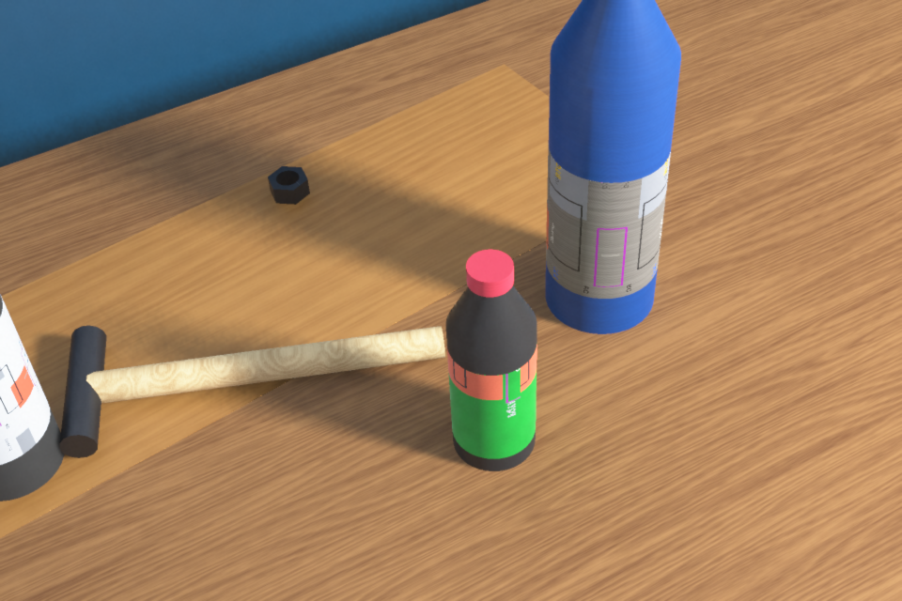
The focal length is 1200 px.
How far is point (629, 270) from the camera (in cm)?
90.1
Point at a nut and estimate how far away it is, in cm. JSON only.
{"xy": [288, 185], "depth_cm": 106.3}
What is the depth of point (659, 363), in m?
0.92
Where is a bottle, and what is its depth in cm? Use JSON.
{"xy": [492, 366], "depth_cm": 77.7}
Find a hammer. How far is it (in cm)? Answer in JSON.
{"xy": [216, 373], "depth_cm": 90.5}
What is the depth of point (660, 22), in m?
0.78
